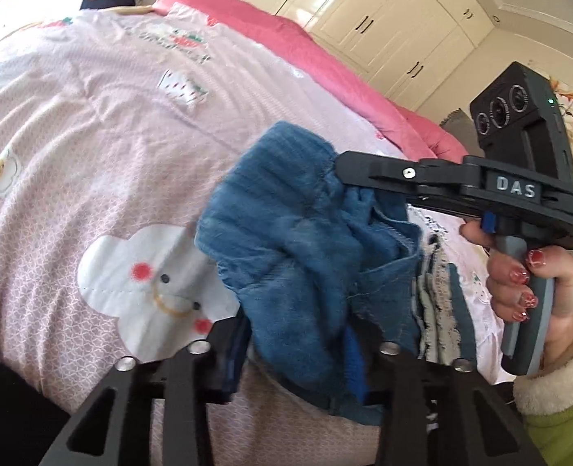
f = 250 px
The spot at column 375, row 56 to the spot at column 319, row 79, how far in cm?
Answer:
225.7 cm
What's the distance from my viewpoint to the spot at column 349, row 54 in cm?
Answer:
213.9 cm
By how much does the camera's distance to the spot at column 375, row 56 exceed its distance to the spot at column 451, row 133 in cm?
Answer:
34.8 cm
